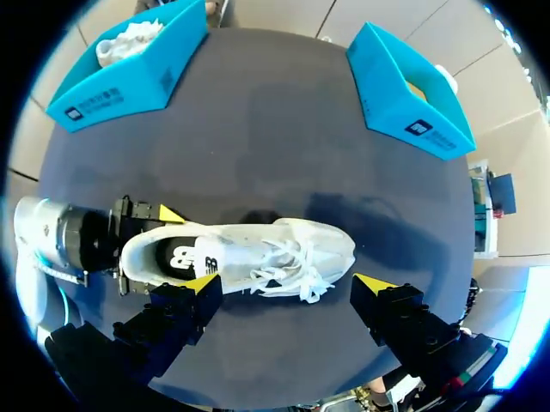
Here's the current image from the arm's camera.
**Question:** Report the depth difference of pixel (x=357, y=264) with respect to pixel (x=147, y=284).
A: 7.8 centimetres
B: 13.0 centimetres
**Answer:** B

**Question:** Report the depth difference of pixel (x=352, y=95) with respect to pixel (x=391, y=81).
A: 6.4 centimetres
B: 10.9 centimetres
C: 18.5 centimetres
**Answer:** B

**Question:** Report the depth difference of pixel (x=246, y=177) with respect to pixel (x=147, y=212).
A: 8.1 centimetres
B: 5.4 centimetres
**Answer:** A

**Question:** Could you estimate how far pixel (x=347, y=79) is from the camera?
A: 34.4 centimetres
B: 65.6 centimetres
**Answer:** A

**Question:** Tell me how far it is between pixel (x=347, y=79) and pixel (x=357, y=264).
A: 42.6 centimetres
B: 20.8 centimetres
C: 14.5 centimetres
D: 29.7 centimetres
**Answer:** A

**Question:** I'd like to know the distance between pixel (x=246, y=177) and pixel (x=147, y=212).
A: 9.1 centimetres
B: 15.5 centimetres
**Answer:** B

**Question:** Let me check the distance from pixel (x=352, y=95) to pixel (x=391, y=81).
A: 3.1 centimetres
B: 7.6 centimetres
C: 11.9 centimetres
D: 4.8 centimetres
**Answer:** C

